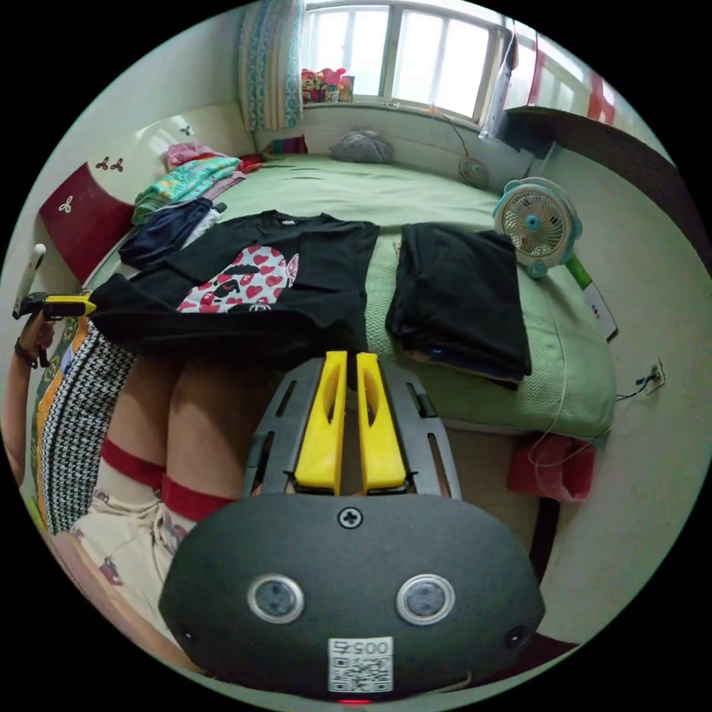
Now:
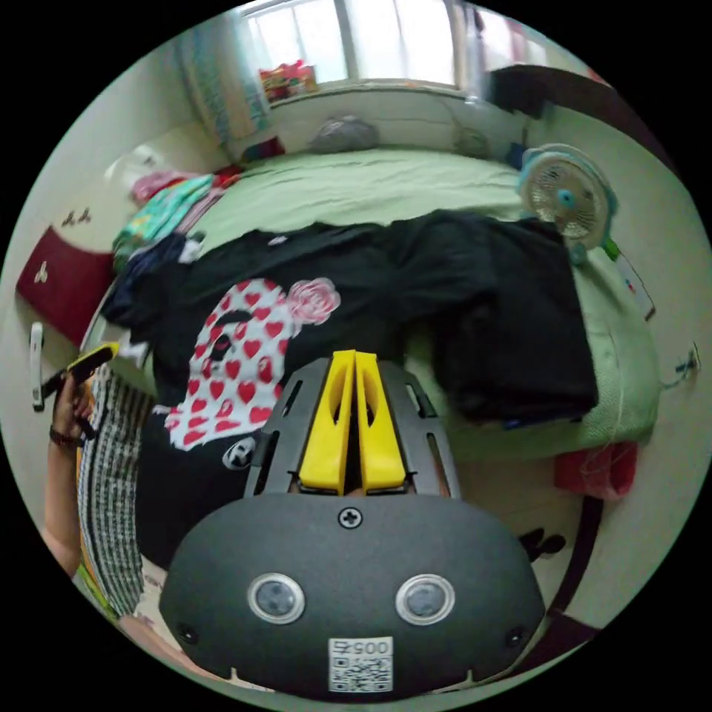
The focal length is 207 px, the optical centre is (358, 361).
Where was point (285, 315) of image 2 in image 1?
[284, 273]
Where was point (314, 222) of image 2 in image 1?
[321, 214]
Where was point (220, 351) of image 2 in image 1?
[225, 290]
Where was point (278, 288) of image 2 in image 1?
[281, 256]
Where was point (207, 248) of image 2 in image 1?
[227, 217]
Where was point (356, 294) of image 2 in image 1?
[341, 267]
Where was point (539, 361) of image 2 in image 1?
[467, 318]
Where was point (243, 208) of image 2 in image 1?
[263, 192]
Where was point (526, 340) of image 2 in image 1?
[457, 302]
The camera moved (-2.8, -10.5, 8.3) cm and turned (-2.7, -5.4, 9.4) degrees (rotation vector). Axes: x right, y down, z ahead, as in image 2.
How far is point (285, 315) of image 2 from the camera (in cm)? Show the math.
Match in image 1: (284, 273)
Lens distortion: too large to triangulate
Estimated depth ≈ 32.9 cm
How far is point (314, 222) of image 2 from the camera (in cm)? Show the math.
Match in image 1: (321, 214)
Lens distortion: too large to triangulate
Estimated depth ≈ 42.9 cm
